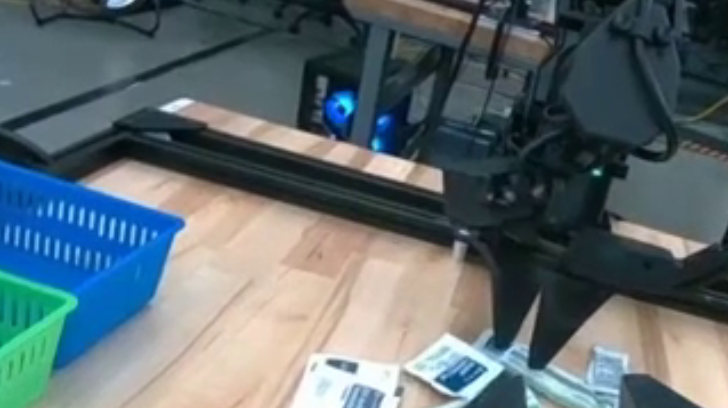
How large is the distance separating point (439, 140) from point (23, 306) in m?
2.47

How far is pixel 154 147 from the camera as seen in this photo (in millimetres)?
699

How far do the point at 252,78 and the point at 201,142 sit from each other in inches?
123.65

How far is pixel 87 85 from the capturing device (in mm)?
3370

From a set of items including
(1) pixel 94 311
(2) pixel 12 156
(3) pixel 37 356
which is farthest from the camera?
(2) pixel 12 156

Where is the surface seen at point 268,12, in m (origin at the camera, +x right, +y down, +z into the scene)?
(-0.567, -1.192, 5.017)

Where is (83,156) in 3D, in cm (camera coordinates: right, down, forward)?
(-21.8, -3.5, 64.9)

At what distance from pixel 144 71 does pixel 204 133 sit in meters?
3.07

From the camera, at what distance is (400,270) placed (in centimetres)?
59.6

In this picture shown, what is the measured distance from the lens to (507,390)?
3.75 inches

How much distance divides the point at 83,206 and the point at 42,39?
361.9 cm

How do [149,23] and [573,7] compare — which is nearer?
[573,7]

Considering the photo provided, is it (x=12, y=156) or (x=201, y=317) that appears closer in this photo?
(x=201, y=317)

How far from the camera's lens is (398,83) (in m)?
2.38

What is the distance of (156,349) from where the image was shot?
45.8cm

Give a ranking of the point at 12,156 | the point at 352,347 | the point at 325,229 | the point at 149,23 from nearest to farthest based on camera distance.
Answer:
the point at 352,347 < the point at 12,156 < the point at 325,229 < the point at 149,23

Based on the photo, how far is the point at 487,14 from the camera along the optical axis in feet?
6.16

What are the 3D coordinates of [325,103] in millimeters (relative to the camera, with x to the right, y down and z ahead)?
(-112, -320, 2525)

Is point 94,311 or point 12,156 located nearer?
point 94,311

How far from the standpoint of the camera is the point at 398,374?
0.47 m

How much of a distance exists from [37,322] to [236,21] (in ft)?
14.86

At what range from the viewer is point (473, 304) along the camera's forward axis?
56.3cm

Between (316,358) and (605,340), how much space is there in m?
0.23
